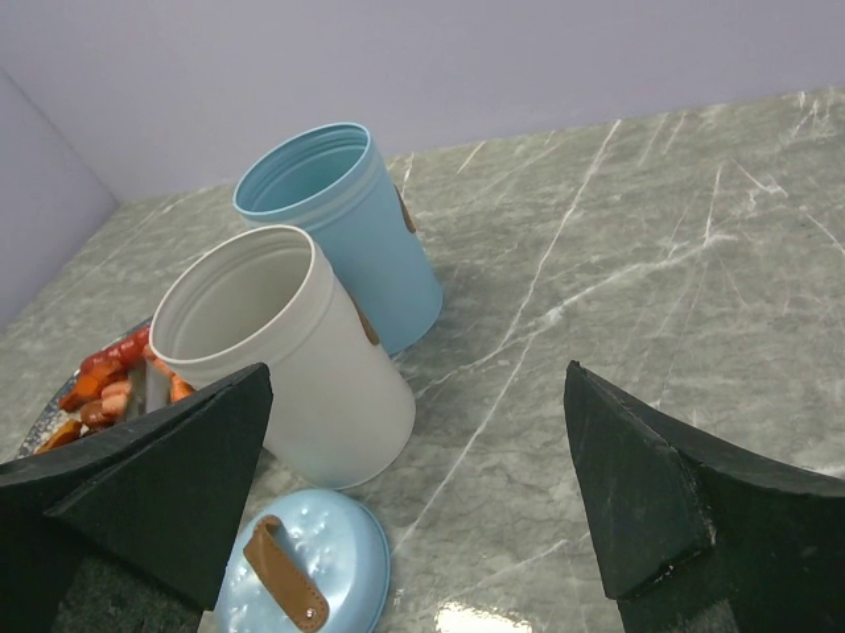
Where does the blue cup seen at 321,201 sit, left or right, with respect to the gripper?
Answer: left
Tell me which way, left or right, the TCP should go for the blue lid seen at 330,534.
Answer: left
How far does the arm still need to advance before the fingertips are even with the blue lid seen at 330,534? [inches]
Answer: 0.6 in
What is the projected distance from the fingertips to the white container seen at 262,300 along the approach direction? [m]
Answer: 0.150 m
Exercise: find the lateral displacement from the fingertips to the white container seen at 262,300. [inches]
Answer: left: 4.4 in
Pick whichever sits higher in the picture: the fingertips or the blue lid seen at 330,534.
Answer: the fingertips
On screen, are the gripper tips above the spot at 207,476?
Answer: yes
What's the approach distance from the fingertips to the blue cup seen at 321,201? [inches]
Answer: 7.1 in
